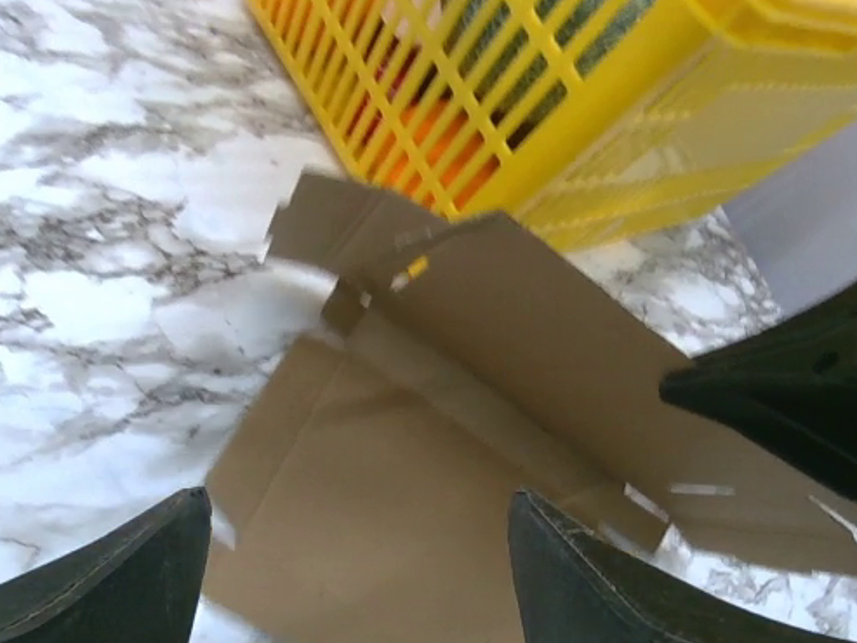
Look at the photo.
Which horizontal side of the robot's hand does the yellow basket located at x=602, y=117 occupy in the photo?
Right.

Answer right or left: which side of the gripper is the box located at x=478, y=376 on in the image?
Right.

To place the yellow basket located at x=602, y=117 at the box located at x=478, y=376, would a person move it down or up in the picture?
Down.

